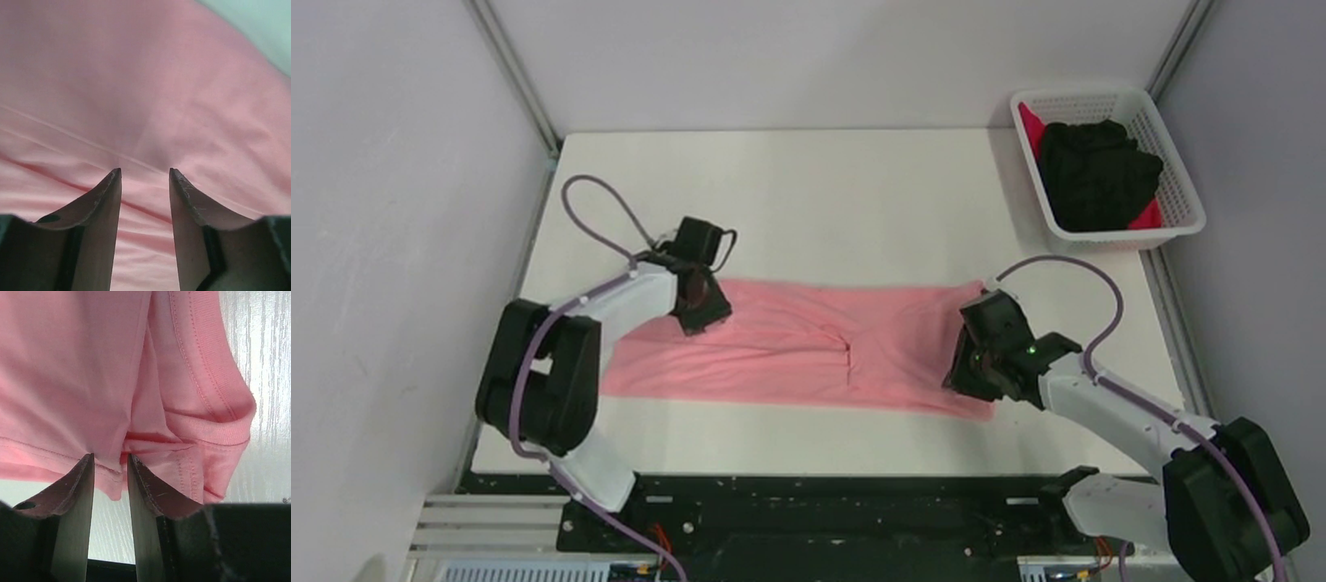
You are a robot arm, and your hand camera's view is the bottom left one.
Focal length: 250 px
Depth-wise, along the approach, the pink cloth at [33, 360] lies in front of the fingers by 5 cm.
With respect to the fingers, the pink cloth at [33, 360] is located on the left.
